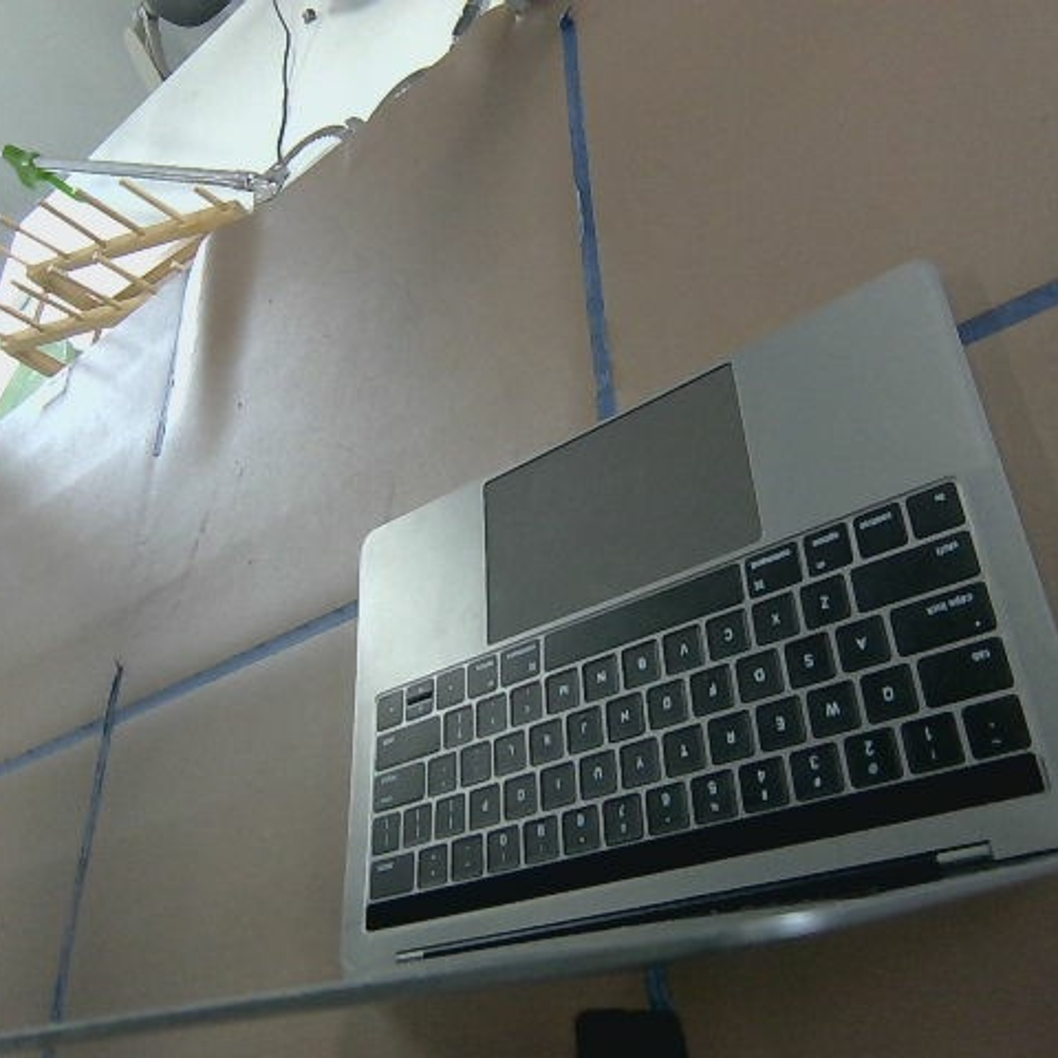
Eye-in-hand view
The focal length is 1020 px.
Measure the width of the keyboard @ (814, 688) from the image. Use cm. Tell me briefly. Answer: Something like 10.3 cm.
